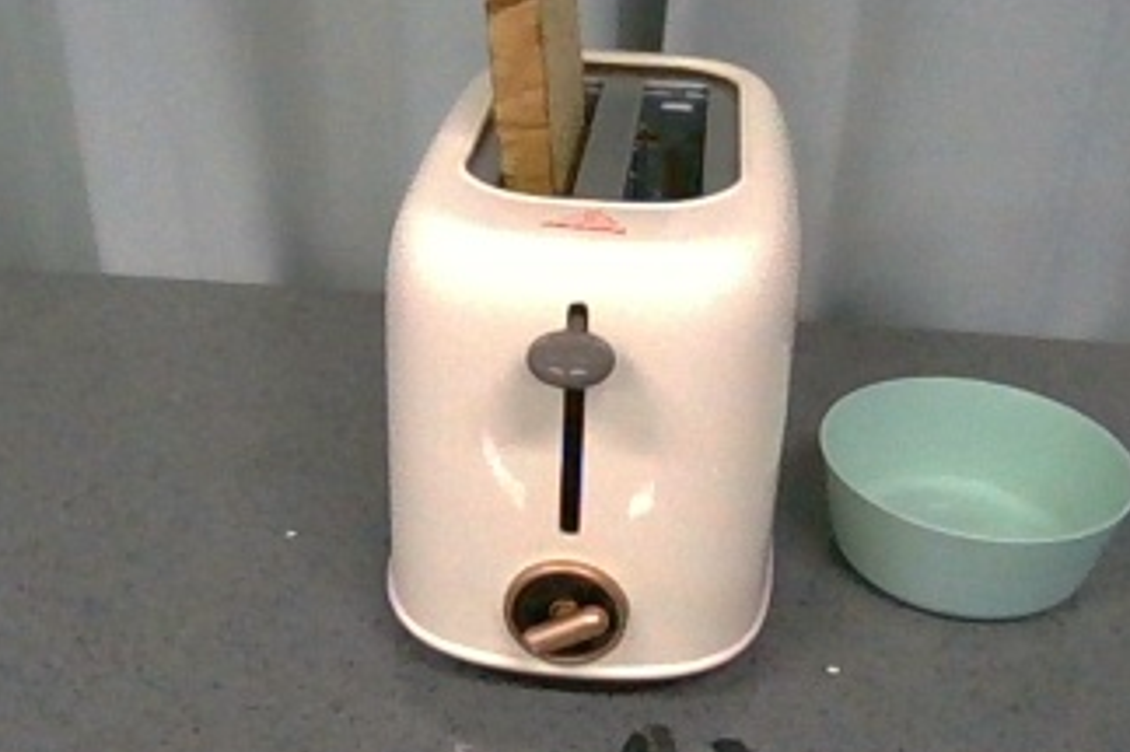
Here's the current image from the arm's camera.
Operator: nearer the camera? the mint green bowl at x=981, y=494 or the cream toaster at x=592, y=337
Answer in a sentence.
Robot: Of the cream toaster at x=592, y=337 and the mint green bowl at x=981, y=494, the one nearer the lens is the cream toaster.
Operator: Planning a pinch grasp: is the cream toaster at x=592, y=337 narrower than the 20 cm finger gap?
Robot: Yes
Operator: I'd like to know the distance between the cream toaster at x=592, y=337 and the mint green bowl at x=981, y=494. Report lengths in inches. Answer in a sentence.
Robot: Measured in 3D, the distance from the cream toaster at x=592, y=337 to the mint green bowl at x=981, y=494 is 10.5 in.
